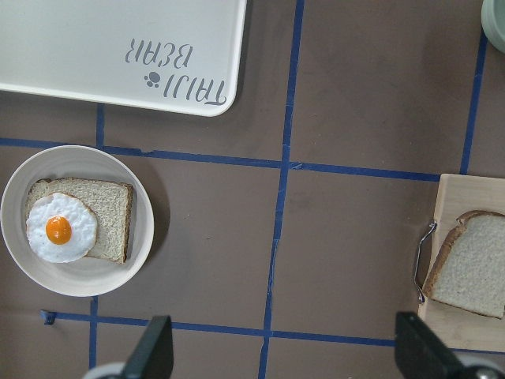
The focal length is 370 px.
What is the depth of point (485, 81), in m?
0.471
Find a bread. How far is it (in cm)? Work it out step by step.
Location: (465, 279)
Edges: (462, 308), (479, 210)
Size in pixels = √((479 - 462)² + (308 - 210)²) = 99 px
Real size ≈ 13.1 cm
Depth = focal length × real size / size in pixels = 370 × 13.1 / 99 = 49.0 cm
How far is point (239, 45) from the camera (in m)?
0.457
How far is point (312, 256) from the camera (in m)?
0.504
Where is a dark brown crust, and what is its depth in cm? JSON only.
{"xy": [465, 217], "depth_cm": 47.2}
